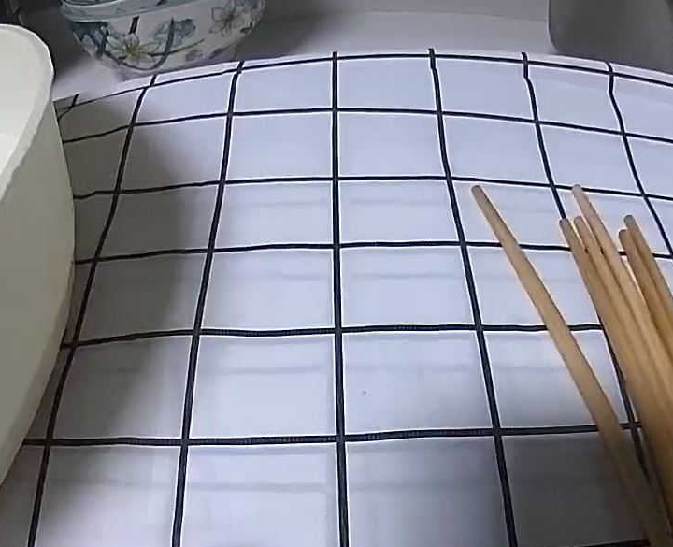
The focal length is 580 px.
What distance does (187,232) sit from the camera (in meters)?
0.222

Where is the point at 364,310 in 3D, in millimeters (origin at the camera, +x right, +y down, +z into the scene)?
(9, 13, 195)

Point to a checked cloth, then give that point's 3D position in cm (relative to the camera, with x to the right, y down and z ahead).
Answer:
(347, 382), at (0.3, 3.4, 17.6)

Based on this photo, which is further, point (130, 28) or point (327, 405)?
point (130, 28)

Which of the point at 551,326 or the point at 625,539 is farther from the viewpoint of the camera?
the point at 551,326

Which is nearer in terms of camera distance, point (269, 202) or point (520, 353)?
point (520, 353)

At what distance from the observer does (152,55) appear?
27.4cm

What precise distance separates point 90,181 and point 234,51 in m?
0.119

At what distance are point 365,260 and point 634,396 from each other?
106 millimetres

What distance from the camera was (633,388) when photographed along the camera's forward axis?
0.170 meters

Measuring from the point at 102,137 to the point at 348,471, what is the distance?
0.647 feet

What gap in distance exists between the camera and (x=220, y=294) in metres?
0.201

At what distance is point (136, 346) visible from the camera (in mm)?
187

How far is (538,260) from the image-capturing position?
211 mm

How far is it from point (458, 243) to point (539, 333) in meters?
0.048

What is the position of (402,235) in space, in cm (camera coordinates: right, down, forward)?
(2.5, -1.5, 21.9)

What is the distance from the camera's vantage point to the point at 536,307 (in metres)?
0.195

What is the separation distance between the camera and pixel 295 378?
0.177m
